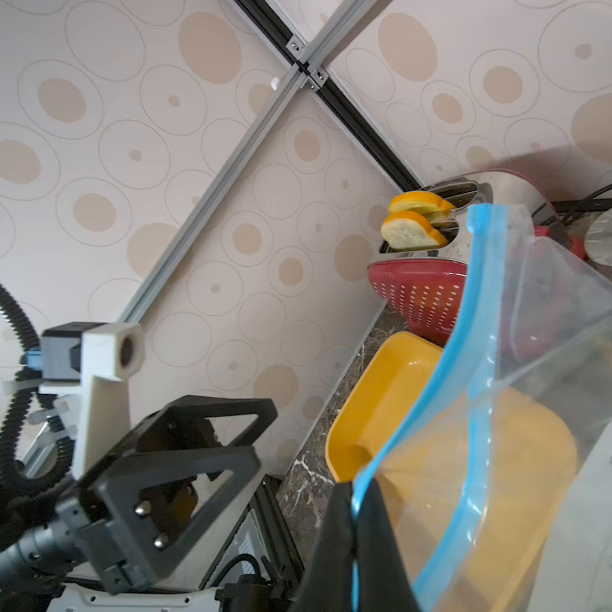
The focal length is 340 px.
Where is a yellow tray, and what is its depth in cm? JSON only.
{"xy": [392, 383], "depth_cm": 63.2}
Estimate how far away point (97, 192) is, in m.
0.569
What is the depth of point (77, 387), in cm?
20.8
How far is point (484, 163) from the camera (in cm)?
65.2
